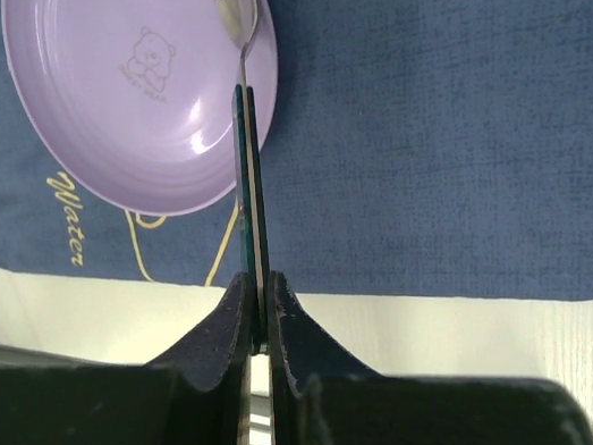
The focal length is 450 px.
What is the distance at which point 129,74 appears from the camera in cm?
29.3

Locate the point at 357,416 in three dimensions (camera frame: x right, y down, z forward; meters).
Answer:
(0.004, 0.014, 0.032)

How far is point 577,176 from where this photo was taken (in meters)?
0.22

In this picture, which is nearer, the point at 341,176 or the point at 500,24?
the point at 500,24

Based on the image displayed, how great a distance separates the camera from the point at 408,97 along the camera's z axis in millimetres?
237

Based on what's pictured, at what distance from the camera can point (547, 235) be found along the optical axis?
239mm

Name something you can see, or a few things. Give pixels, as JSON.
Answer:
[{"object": "spoon", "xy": [247, 145]}]

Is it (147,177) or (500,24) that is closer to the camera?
(500,24)

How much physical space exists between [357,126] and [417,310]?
0.13 metres

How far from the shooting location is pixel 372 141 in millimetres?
254

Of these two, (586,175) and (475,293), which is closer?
(586,175)

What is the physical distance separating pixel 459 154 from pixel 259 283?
0.16 meters

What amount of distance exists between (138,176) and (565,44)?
269mm

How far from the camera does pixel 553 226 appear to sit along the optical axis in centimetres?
23.7

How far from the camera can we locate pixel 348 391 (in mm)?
33

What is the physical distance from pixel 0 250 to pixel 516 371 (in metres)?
0.46

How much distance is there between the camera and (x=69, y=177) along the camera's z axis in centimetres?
35.4

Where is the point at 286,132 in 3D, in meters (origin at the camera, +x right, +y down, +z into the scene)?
(-0.006, -0.055, 0.271)
